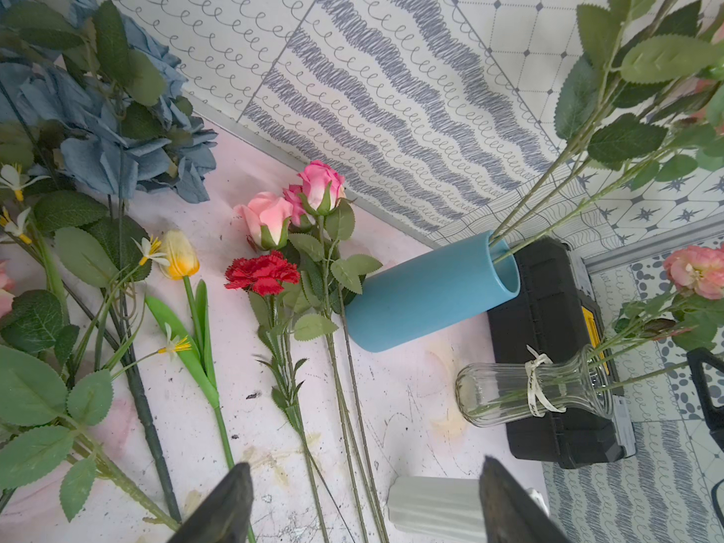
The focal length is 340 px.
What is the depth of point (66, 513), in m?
0.21
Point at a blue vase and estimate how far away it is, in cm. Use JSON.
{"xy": [448, 284], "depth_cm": 35.3}
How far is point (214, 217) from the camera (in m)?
0.37
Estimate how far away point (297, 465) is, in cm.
36.0
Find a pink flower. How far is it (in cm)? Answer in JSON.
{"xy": [700, 268], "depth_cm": 42.5}
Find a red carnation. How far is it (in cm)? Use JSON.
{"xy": [259, 274], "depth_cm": 32.6}
